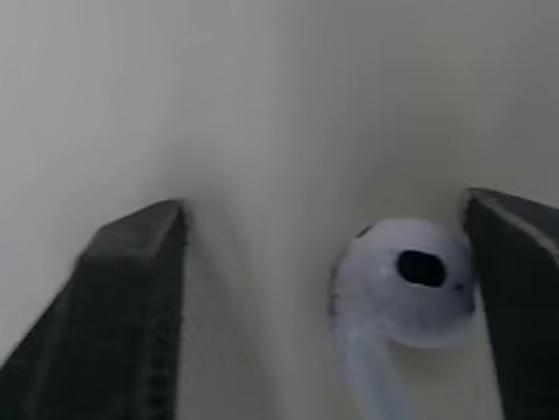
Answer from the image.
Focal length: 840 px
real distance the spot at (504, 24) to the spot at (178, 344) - 0.053 m
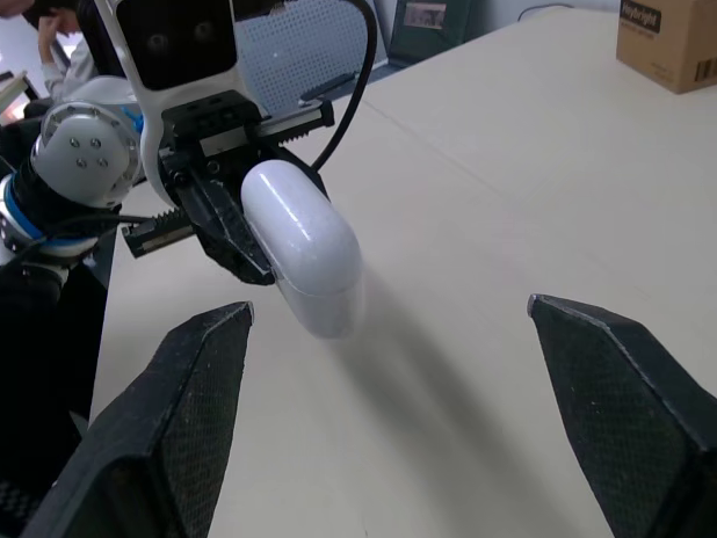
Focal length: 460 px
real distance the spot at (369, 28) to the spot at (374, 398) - 0.209 m
